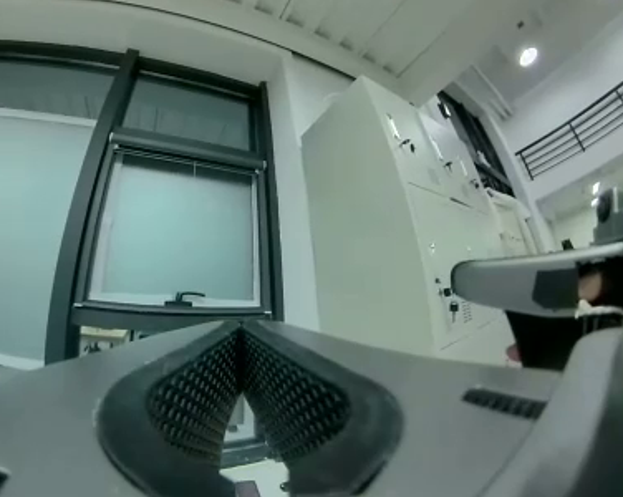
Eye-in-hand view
How far from the point at 434,307 is the screen at 174,231?
1031 millimeters.
I'm checking: the screen at 174,231 further than 2000 millimeters from the camera? Yes or no?
No.
The point at 52,98 is how far from the point at 52,96?
15 millimeters.
What's the spatial distance between the point at 337,246 and the point at 106,141?
1091 millimeters.
Let me know whether the point at 106,141 is farther from the camera than 610 millimeters. Yes or no?
Yes.
Please tell me the depth of the point at 363,86 as seen from the camera.
785 millimeters.
Give me the direct distance from the point at 299,88 to the point at 363,86.
692 millimeters.
closest to cam between the point at 299,88 and the point at 337,246?
The point at 337,246.
